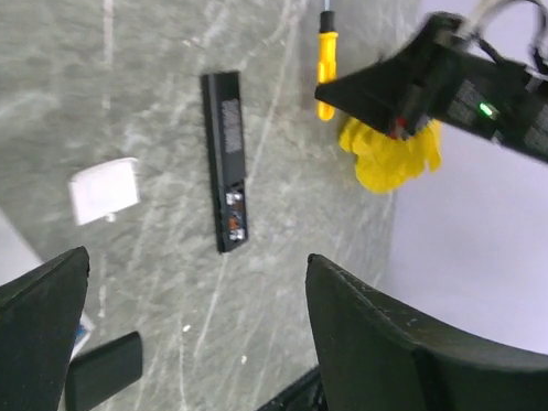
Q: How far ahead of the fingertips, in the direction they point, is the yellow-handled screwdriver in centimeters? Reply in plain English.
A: Depth-wise, along the approach, the yellow-handled screwdriver lies in front of the fingers by 32.0 cm.
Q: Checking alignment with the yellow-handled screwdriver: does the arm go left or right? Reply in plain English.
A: Aligning the TCP with the yellow-handled screwdriver requires a shift to the right.
